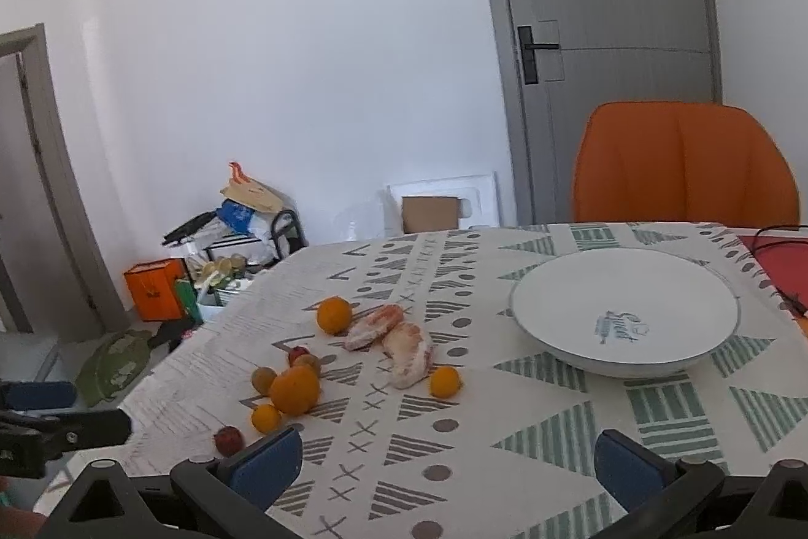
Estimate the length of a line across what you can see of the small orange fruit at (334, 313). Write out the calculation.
Real size ~ 3.9 cm
Opposite edges: (334, 297), (334, 334)
Size in pixels = 334 - 297 = 37 px
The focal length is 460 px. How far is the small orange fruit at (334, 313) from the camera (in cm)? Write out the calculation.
Distance from the camera = focal length * real size / size in pixels = 460 * 3.9 / 37 = 48.5 cm
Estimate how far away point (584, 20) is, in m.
1.399
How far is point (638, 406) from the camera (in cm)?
31.7
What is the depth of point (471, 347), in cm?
41.9
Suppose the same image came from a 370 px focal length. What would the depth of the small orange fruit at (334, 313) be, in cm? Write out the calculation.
Distance from the camera = focal length * real size / size in pixels = 370 * 3.9 / 37 = 39.0 cm
